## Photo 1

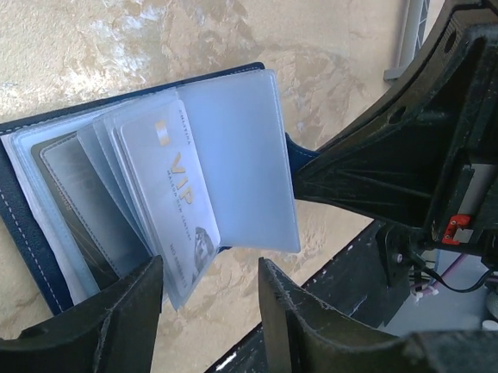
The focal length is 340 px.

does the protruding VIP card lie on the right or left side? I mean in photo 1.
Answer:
Left.
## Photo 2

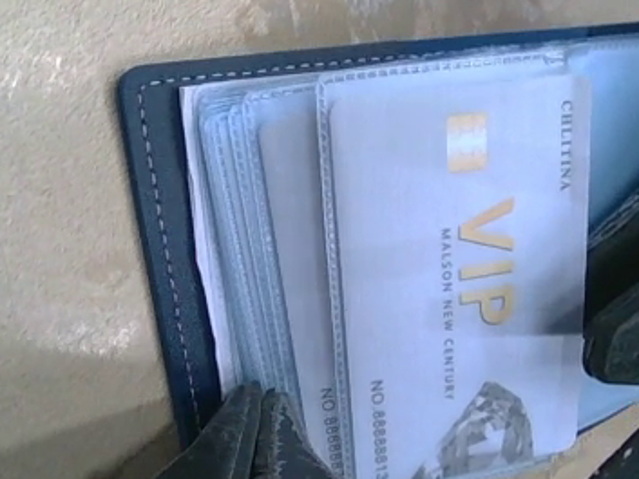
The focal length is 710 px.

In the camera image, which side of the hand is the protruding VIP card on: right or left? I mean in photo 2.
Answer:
Right.
